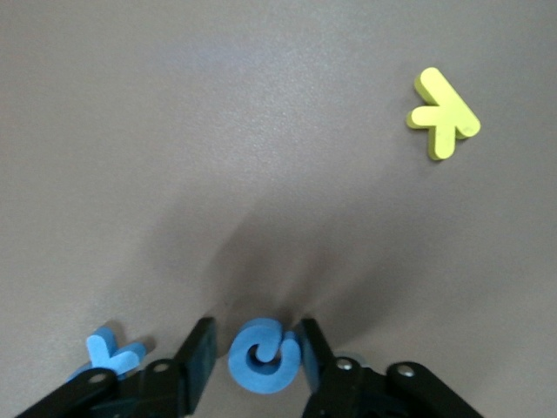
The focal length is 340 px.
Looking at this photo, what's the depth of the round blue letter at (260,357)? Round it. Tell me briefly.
I'd say 6 inches.
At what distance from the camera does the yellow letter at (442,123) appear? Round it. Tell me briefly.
I'd say 5 inches.
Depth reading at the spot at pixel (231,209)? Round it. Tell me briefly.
It's 6 inches away.
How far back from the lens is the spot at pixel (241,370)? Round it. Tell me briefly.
Estimated at 6 inches.
